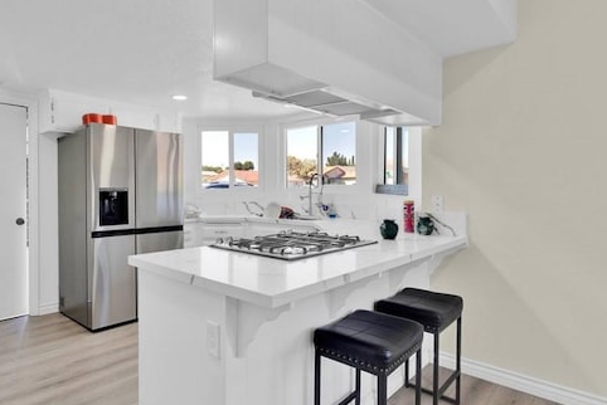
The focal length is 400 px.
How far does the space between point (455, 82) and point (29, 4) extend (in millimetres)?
2575

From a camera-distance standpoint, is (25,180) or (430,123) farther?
(25,180)

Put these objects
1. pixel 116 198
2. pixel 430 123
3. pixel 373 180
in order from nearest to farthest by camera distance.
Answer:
1. pixel 430 123
2. pixel 116 198
3. pixel 373 180

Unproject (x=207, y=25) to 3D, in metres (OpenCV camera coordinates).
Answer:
(-0.56, -1.03, 2.27)

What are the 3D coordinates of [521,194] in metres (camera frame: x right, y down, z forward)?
(1.31, -0.05, 2.58)

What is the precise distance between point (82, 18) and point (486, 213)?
106 inches

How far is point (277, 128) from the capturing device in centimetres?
522

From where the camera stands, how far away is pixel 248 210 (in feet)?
17.3

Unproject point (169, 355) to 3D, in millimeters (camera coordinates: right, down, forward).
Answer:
(-572, 648, 1683)

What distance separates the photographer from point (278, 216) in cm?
489

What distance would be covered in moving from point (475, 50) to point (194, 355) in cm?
250

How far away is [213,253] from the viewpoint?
196 cm

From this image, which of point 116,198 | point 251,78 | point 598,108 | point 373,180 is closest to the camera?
point 251,78

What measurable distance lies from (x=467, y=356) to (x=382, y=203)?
1.83 meters

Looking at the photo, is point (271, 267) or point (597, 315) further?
point (597, 315)

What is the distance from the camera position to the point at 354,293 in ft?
6.90

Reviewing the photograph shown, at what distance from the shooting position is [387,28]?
7.17ft

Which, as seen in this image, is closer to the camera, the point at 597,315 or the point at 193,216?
the point at 597,315

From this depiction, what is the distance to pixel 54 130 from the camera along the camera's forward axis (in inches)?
140

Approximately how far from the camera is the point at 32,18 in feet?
6.73

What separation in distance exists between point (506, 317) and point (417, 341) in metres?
1.18

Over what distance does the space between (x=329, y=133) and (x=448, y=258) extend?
94.5 inches

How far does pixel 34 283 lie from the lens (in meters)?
3.70
